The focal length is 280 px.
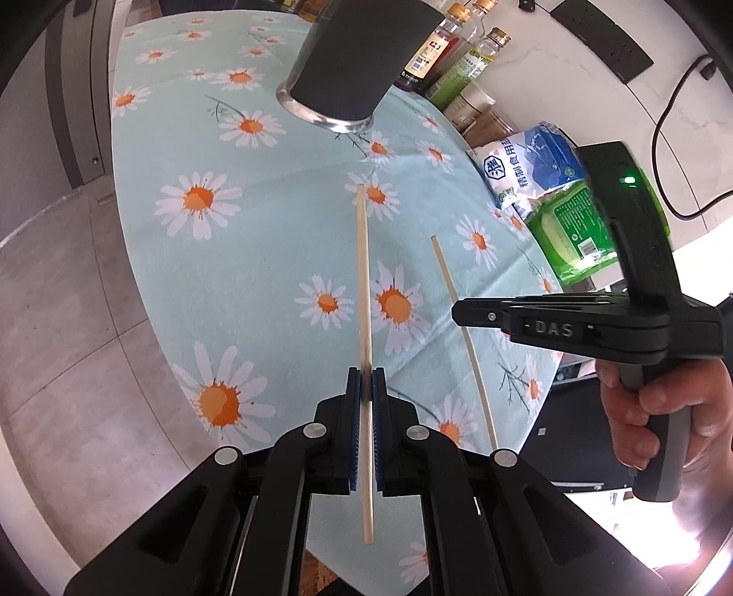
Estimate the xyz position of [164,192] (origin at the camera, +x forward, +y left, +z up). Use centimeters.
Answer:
(14.6, 14.1, 7.9)

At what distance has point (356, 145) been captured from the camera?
0.840ft

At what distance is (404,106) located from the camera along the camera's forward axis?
1.149ft

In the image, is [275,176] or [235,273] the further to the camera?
[275,176]

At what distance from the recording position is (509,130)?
33.7 cm

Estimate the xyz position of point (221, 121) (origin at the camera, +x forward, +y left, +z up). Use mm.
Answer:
(188, 130, 165)

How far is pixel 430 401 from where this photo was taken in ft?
0.631

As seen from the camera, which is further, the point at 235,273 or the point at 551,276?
the point at 551,276

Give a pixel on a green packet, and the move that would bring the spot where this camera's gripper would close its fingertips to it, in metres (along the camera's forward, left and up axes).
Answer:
(577,229), offset (0.208, -0.324, 0.155)

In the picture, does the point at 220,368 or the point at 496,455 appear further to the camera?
the point at 220,368

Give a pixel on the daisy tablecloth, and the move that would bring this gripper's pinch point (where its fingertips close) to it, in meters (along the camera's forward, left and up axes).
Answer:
[274,256], offset (0.043, 0.060, 0.067)

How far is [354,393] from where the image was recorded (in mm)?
104

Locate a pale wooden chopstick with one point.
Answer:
(362, 279)

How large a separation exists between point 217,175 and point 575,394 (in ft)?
4.128

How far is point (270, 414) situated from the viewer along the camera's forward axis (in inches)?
5.53

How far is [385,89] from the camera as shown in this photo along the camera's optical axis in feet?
0.771

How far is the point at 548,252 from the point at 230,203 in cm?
44.3

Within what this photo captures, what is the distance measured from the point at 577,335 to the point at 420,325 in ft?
0.417

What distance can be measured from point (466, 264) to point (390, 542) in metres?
0.249

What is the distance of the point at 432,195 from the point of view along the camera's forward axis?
0.929ft
